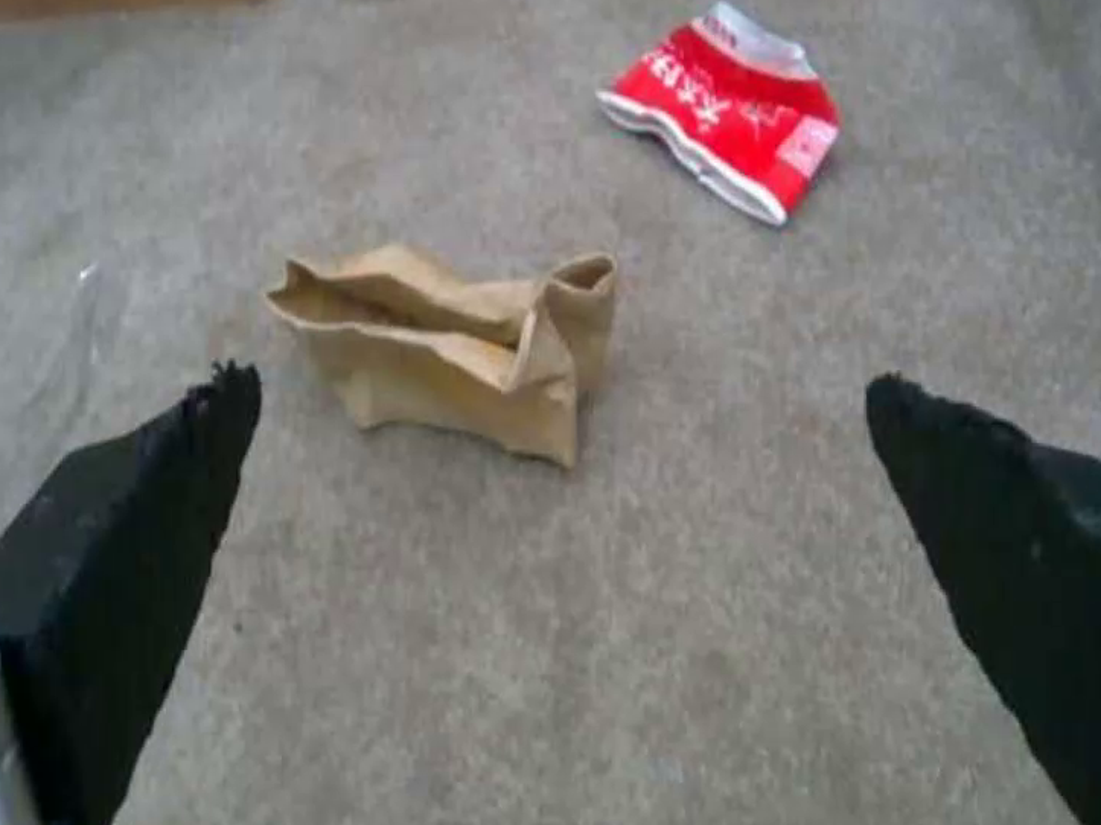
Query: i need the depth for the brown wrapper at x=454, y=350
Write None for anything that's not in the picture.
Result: 35.2 cm.
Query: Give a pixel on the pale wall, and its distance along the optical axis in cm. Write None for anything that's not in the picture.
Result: None
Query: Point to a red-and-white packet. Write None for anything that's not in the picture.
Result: x=722, y=113
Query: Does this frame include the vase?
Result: No.
